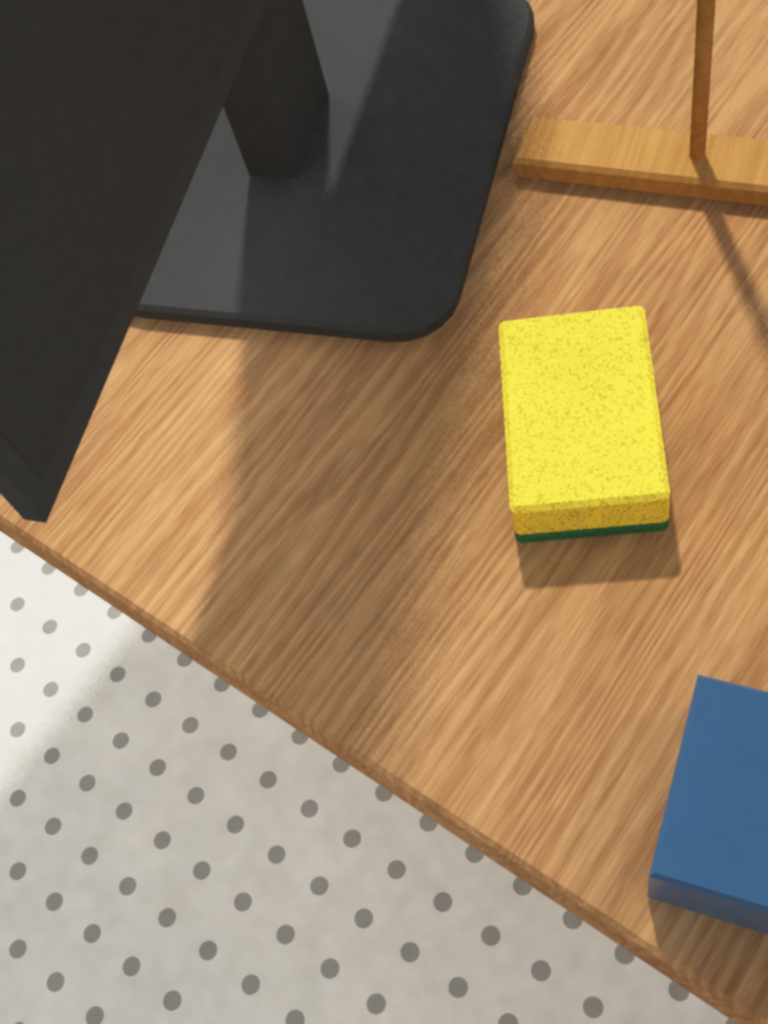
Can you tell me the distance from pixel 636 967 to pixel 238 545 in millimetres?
700

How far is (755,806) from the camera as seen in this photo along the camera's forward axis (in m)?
0.368

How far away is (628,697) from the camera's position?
1.397 ft

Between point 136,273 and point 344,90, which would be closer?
point 136,273

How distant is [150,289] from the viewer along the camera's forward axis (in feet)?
1.803

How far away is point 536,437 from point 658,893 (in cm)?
16.9

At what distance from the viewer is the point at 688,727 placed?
0.383 meters

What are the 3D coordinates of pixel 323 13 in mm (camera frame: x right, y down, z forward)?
(-31, -259, 622)

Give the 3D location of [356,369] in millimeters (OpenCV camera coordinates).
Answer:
(-12, -62, 519)

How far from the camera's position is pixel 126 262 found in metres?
0.405

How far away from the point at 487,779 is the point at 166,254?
0.289 meters

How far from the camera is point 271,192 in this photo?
0.566 m

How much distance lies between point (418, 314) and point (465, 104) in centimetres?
12.6

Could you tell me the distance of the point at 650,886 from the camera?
0.375m

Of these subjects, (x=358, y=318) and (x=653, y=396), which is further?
(x=358, y=318)

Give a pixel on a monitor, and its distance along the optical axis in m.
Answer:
[257,220], 0.559 m

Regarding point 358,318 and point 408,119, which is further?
point 408,119

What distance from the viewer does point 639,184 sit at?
0.533m
